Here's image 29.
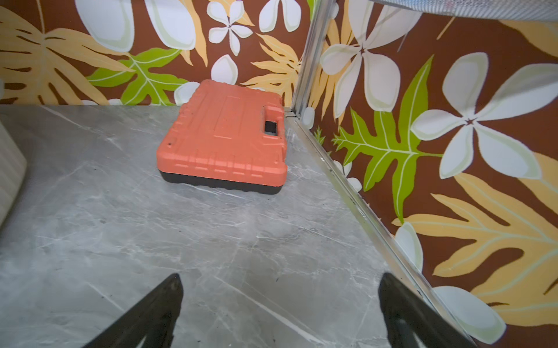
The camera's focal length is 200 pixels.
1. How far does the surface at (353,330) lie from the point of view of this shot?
8.6 in
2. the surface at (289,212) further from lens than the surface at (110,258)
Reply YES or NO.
YES
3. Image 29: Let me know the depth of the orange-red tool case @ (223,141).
12.2 in
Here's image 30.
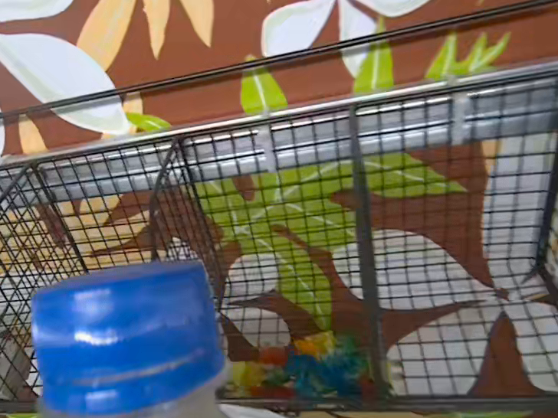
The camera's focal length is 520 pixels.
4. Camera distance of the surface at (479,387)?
19.6 in
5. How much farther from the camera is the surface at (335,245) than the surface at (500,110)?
4.0 in
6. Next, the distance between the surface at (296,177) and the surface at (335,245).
2.7 in
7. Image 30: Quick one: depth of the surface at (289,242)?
16.7 in
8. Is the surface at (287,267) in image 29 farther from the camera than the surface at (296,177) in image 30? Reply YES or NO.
NO
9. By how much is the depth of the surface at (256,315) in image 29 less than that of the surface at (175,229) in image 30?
8.3 in
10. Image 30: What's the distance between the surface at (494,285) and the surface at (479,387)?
4.4 in
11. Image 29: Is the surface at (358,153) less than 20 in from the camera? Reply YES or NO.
YES
